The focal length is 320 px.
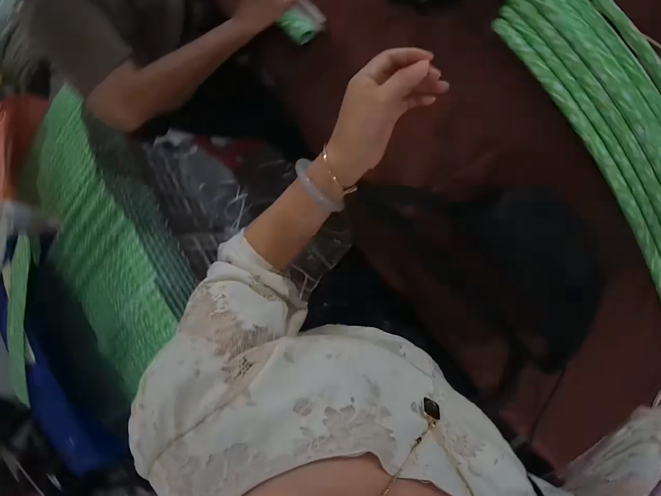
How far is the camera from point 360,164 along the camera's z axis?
0.27 m

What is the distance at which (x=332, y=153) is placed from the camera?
27.2 cm

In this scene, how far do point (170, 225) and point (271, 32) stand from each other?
2.371 ft

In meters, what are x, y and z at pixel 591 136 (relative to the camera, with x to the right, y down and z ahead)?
(0.383, -0.168, 0.339)

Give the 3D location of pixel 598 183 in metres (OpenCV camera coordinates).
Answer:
(0.389, -0.095, 0.341)

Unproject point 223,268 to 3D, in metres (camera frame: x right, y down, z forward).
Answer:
(-0.116, 0.022, 0.329)

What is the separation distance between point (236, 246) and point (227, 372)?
18.3 cm

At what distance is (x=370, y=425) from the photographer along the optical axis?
195mm

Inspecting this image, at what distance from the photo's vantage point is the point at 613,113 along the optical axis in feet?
1.00

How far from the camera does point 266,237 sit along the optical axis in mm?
333

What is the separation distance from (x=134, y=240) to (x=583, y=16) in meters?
1.13

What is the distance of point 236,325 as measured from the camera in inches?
9.28

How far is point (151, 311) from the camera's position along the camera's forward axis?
753mm

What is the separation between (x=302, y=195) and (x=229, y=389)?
189 mm

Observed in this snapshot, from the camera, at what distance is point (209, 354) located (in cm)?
19.3

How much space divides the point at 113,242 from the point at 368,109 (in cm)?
89.4

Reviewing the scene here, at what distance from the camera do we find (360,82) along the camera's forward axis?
0.850 feet
